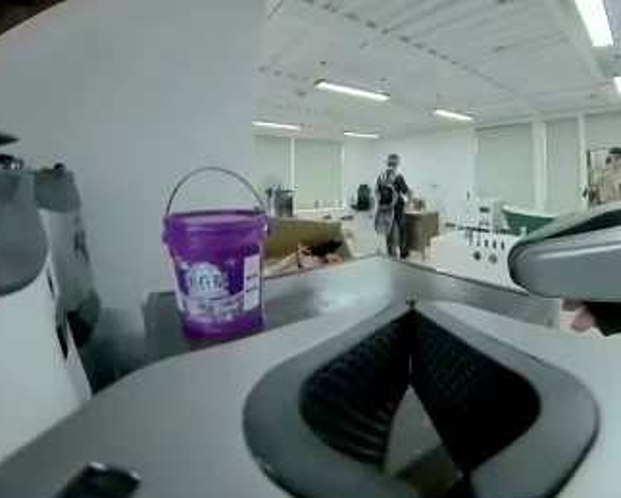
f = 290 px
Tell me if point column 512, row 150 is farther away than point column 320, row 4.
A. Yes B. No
A

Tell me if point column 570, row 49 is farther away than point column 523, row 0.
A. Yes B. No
A

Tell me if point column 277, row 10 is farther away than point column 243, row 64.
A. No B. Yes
B

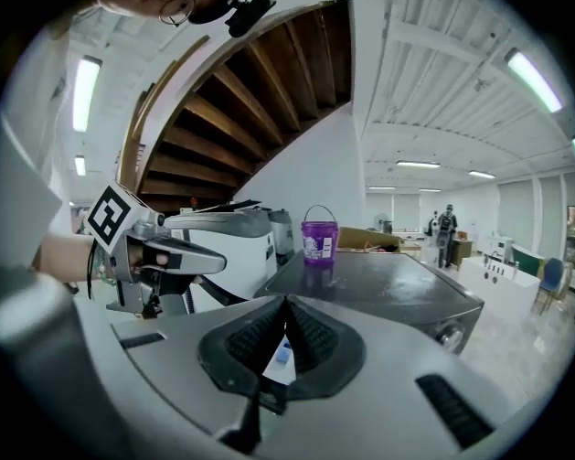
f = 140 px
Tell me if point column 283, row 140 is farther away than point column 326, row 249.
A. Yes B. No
A

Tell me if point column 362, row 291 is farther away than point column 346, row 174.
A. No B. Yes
A

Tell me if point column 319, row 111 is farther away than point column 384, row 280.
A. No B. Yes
B

